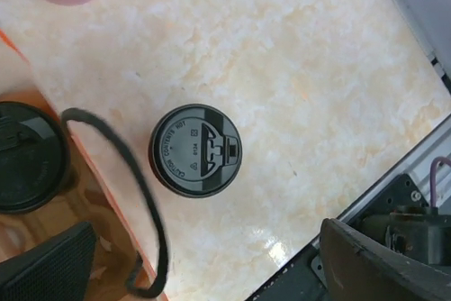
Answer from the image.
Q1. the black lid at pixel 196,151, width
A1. Probably around 8.7 centimeters.

